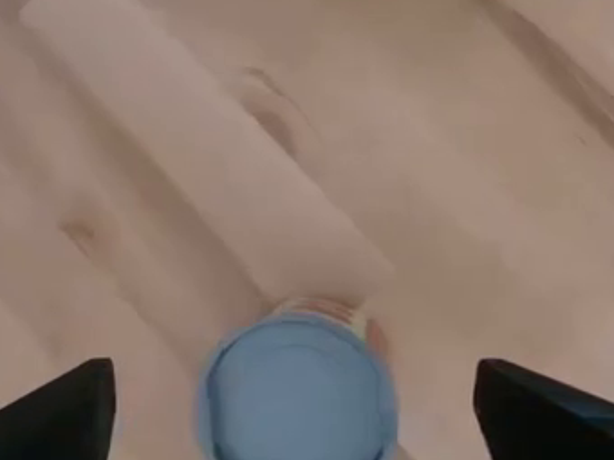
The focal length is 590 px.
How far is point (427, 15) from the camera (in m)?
0.211
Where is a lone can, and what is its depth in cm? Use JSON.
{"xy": [297, 410], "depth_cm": 17.7}
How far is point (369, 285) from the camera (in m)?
0.224
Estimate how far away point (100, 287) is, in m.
0.249
